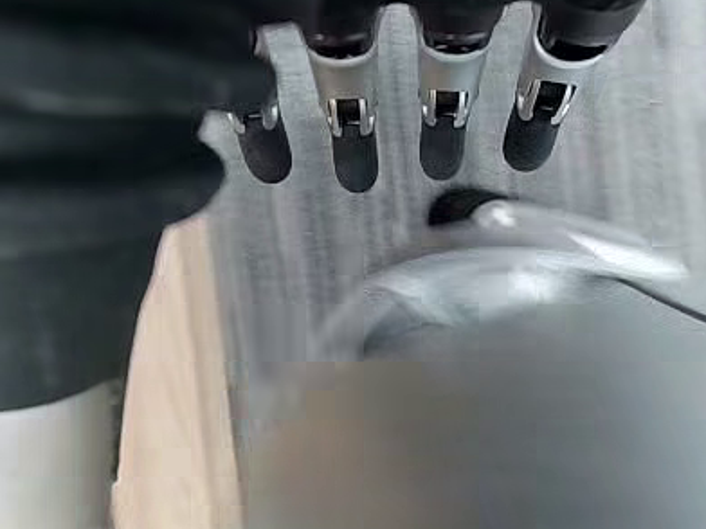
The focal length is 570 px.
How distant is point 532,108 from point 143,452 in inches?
22.56

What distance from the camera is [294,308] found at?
0.642 metres

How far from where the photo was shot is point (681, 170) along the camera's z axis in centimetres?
57.1

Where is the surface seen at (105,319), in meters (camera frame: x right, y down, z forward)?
(-0.026, 0.006, 0.059)

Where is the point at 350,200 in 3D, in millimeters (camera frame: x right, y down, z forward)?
(-3, -70, 632)

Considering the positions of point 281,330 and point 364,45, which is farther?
point 281,330

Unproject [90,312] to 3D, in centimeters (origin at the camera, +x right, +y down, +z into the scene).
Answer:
(-2.6, 0.5, 5.6)

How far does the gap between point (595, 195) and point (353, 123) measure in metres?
0.481

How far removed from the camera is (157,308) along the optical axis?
1.968 ft

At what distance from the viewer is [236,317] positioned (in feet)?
2.146

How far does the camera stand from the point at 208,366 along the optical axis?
0.612 meters

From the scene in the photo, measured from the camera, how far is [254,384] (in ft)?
2.129

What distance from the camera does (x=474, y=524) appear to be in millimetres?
123

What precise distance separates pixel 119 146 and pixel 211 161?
1.5 cm

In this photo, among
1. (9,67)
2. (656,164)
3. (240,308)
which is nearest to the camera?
(9,67)

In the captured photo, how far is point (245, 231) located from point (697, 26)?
0.499m

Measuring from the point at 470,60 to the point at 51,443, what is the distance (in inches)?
5.13

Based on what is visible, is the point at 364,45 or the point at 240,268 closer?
the point at 364,45

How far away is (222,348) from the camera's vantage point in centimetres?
64.7

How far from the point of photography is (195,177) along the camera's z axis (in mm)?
62

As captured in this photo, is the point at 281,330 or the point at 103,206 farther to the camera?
the point at 281,330

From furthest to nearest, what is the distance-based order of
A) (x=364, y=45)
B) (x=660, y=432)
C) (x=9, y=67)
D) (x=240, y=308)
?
(x=240, y=308) > (x=660, y=432) > (x=364, y=45) > (x=9, y=67)

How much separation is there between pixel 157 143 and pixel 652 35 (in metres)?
0.644
